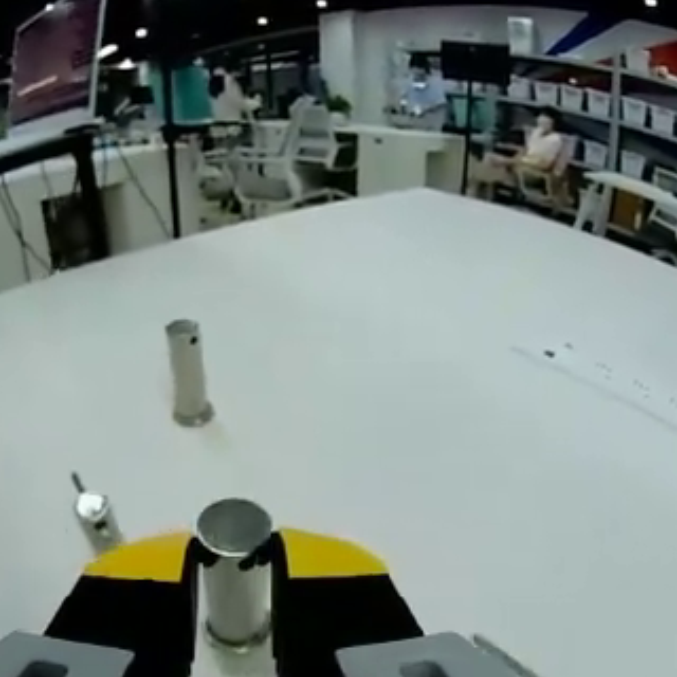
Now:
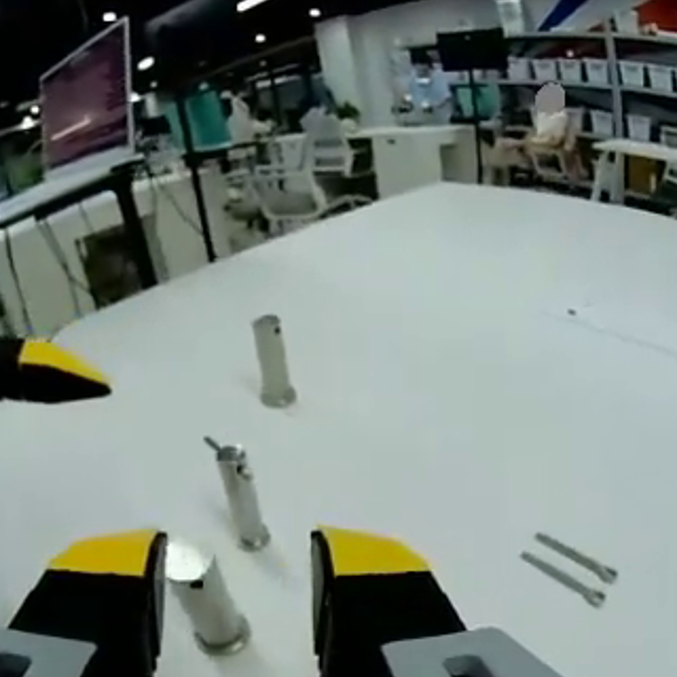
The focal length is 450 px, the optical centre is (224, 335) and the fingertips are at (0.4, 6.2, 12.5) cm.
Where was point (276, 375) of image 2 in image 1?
[190, 389]
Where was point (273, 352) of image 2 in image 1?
[189, 363]
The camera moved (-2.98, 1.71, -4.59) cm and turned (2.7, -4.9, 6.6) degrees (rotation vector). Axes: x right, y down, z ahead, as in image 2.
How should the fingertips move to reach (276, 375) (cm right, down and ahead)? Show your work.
In image 1: (190, 389)
Lens distortion: small
With the camera's turn undone = (190, 389) rotated by (-2.7, 4.9, -6.6) degrees = (236, 412)
Parallax in x = 236 - 276 = -40 px
Pixels from centre = 236 - 224 = 12 px
Depth = (focal length * move right - pixels from centre * move ahead) / parallax = (450 * (-2.98) - 12 * (-4.59)) / (-40) = (-1341 - (-55.08)) / (-40) = -1285.92 / (-40) = 32.1 cm
Right of the camera = (x - centre x) * depth / focal length = (276 - 224) * 32.1 / 450 = 3.7 cm
Down from the camera = (y - centre y) * depth / focal length = (375 - 335) * 32.1 / 450 = 2.9 cm
From the fingertips = (right, down, depth) - fingertips = (3.7, 2.9, 32.1) - (0.4, 6.2, 12.5) = (3.3, -3.3, 19.6) cm
Between the fingers? no
